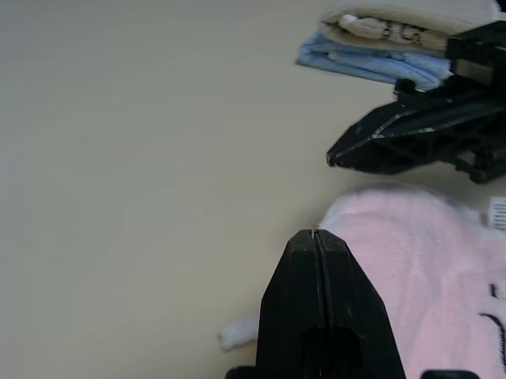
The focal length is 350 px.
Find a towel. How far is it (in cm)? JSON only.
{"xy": [319, 52], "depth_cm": 41.8}
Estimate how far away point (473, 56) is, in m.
0.16
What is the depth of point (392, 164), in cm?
17.1
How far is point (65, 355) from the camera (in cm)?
17.8
